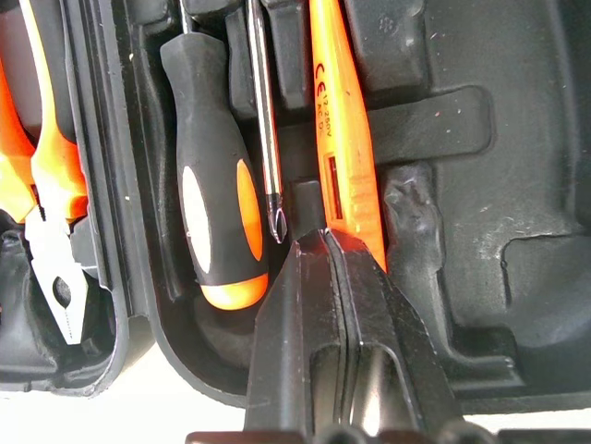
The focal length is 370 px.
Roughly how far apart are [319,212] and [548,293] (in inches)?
2.78

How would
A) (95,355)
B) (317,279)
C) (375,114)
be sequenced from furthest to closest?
(95,355), (375,114), (317,279)

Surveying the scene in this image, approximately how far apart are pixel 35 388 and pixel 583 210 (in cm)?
18.6

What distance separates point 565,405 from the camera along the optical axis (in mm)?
84

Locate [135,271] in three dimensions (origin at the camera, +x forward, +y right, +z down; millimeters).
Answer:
(117, -52, 15)

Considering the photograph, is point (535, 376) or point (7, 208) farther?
point (7, 208)

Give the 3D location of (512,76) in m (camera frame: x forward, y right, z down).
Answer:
(0.102, 0.061, -0.042)

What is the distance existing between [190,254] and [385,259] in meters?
0.060

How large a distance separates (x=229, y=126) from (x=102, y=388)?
0.098 metres

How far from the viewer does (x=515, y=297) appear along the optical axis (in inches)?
4.23

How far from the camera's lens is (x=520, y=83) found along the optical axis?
101mm

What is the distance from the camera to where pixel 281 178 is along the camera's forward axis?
0.111m

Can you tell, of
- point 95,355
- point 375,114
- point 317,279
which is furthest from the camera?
point 95,355

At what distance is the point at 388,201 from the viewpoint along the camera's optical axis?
0.325 feet

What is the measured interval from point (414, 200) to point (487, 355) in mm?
47

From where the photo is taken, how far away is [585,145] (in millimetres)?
97

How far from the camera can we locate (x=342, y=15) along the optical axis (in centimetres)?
9.6

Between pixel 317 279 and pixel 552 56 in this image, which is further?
pixel 552 56

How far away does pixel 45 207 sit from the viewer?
0.423 ft

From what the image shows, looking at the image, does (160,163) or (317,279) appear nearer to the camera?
(317,279)

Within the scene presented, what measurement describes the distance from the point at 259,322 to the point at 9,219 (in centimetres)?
13.6

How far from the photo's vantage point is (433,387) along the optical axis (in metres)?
0.055

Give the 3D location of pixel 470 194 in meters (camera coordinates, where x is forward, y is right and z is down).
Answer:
(0.108, 0.052, -0.009)
